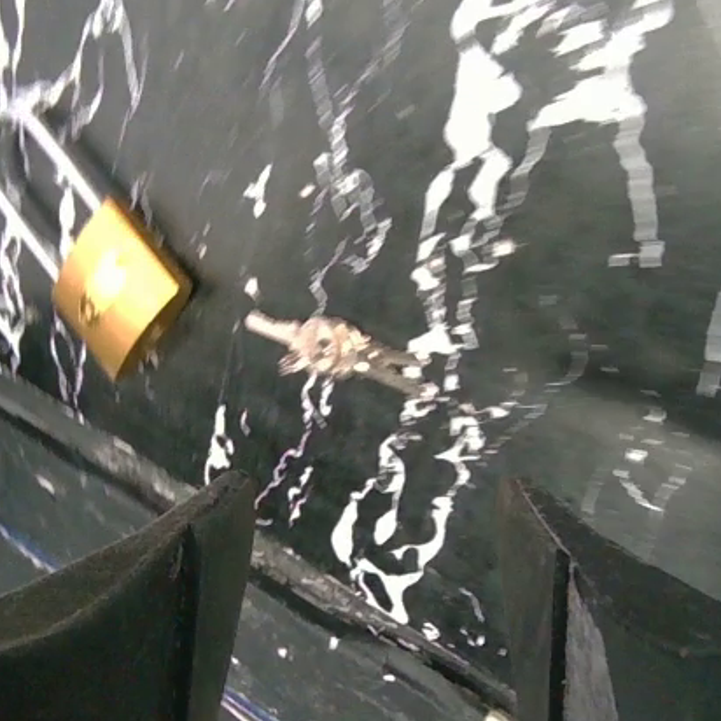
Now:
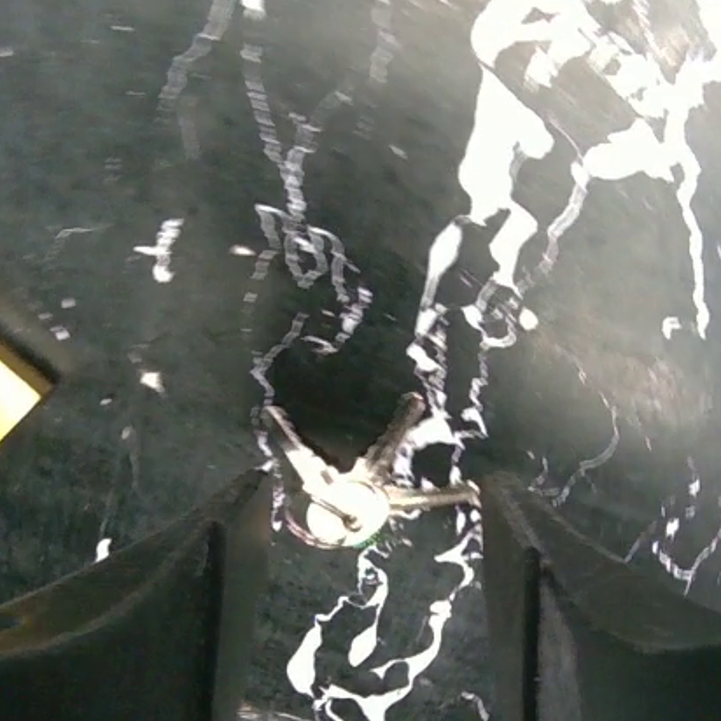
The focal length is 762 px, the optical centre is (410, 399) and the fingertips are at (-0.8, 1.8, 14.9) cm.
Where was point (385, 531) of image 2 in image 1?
[401, 425]
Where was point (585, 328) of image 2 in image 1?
[550, 256]
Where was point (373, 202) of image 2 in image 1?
[387, 154]
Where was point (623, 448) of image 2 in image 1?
[588, 371]
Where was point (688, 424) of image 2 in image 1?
[646, 352]
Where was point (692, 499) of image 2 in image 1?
[658, 429]
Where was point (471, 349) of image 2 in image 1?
[461, 272]
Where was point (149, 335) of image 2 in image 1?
[250, 254]
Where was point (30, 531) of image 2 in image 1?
[180, 395]
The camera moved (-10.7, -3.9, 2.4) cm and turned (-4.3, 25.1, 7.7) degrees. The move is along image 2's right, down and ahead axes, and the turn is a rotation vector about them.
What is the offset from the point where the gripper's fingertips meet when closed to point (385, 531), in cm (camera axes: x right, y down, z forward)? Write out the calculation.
Match in image 1: (401, 425)
Lens distortion: small
Corrected for the turn = (401, 425) rotated by (4.3, -25.1, -7.7) degrees = (43, 392)
Shift in x = 43 - 385 = -342 px
Pixels from centre = 43 - 410 = -367 px
Depth = (focal length * move right - pixels from centre * move ahead) / shift = (762 * (-10.7) - (-367) * 2.4) / (-342) = (-8153.4 - (-880.8)) / (-342) = -7272.6 / (-342) = 21.3 cm
Right of the camera = (x - centre x) * depth / focal length = (385 - 410) * 21.3 / 762 = -0.7 cm
Down from the camera = (y - centre y) * depth / focal length = (531 - 399) * 21.3 / 762 = 3.7 cm
From the fingertips = (right, down, depth) - fingertips = (-0.7, 3.7, 21.3) - (-0.8, 1.8, 14.9) = (0.1, 1.9, 6.4) cm
Is that point where the fingertips would close? no
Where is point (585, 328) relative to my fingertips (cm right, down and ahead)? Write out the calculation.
Match in image 1: (550, 256)
Lens distortion: small
Corrected for the turn = (550, 256) rotated by (4.3, -25.1, -7.7) degrees = (185, 196)
Shift in x = 185 - 585 = -400 px
Pixels from centre = 185 - 410 = -225 px
Depth = (focal length * move right - pixels from centre * move ahead) / shift = (762 * (-10.7) - (-225) * 2.4) / (-400) = (-8153.4 - (-540)) / (-400) = -7613.4 / (-400) = 19.0 cm
Right of the camera = (x - centre x) * depth / focal length = (585 - 410) * 19.0 / 762 = 4.4 cm
Down from the camera = (y - centre y) * depth / focal length = (328 - 399) * 19.0 / 762 = -1.8 cm
From the fingertips = (right, down, depth) - fingertips = (4.4, -1.8, 19.0) - (-0.8, 1.8, 14.9) = (5.2, -3.6, 4.1) cm
Is that point where the fingertips would close? no
